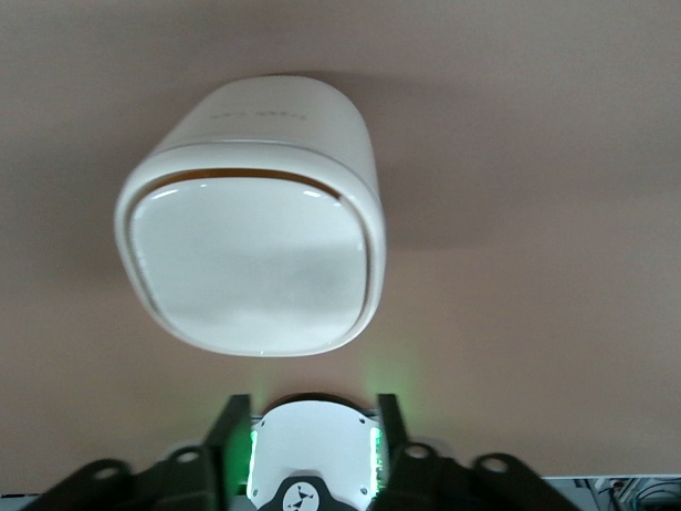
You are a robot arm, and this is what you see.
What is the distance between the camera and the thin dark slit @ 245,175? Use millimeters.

around 179 mm

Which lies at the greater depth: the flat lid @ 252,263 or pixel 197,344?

pixel 197,344

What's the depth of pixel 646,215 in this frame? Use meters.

around 0.35 m

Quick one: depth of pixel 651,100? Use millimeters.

around 287 mm

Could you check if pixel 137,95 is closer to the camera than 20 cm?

no

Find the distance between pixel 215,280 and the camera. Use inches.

around 8 in

